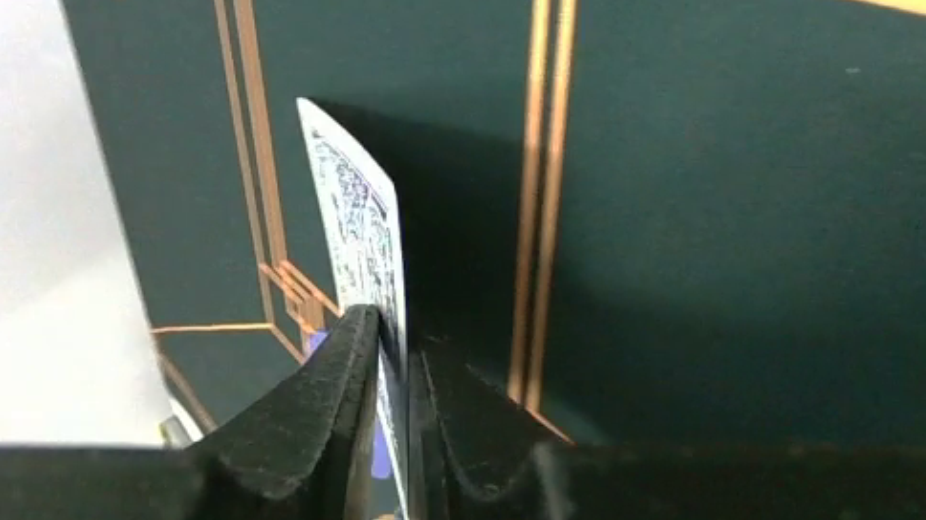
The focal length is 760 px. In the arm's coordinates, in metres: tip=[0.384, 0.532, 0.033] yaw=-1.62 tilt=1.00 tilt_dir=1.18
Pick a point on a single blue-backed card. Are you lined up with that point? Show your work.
Single blue-backed card: pixel (356, 213)
Where the gripper would land if it went straight down: (390, 319)
Gap right in the picture ≈ -0.021 m
Gap up in the picture ≈ 0.012 m
Picture right, in the arm's axes = (cos(yaw), sin(yaw)) = (cos(-1.62), sin(-1.62)) = (-0.049, -0.999)
Picture up, in the arm's axes = (-sin(yaw), cos(yaw)) = (0.999, -0.049)
Move = gap right × picture right + gap up × picture up = -0.021 × (-0.049, -0.999) + 0.012 × (0.999, -0.049) = (0.013, 0.020) m
Target = tip + move = (0.384, 0.532) + (0.013, 0.020) = (0.397, 0.552) m
Length of the move = √(0.013² + 0.020²) = 0.024 m
Lined up (within 0.02 m)? 0.024 ≥ 0.02, so no
